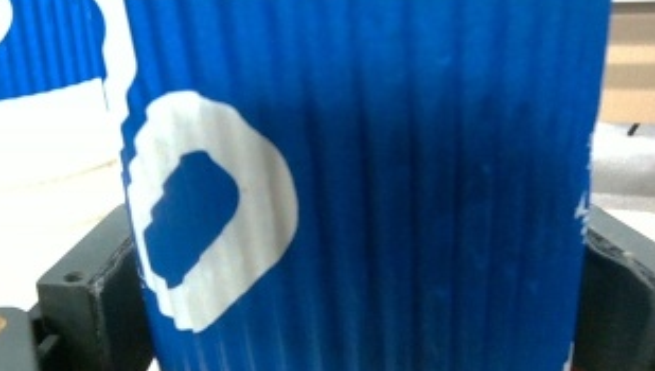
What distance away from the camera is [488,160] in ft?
0.162

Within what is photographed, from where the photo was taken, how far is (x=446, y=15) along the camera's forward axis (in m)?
0.044

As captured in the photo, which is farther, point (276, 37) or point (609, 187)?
point (609, 187)

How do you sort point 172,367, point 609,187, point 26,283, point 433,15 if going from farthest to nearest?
point 609,187, point 26,283, point 172,367, point 433,15

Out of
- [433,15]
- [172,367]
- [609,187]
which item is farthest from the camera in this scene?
[609,187]

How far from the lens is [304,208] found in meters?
0.050

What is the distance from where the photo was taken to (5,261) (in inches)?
17.39

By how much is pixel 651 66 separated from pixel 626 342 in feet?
5.125

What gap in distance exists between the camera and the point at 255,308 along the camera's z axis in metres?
0.055

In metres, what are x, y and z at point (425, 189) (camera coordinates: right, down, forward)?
(0.010, 0.000, 0.050)

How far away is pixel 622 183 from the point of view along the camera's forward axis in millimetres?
1733

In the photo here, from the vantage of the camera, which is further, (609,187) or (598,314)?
(609,187)

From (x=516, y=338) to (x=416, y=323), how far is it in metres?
0.014

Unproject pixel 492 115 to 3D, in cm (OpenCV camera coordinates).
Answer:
(1.7, -0.7, 4.8)

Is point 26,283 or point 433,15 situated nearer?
point 433,15

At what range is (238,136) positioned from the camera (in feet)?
0.160

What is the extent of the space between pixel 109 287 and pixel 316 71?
46 mm

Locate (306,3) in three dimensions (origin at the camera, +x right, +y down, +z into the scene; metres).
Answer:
(-0.002, -0.017, 0.044)

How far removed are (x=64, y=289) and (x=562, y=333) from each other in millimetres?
70

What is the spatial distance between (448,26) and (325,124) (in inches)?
0.59

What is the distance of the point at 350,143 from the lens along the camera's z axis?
4.8 cm

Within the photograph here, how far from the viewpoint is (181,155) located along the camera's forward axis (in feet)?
0.167
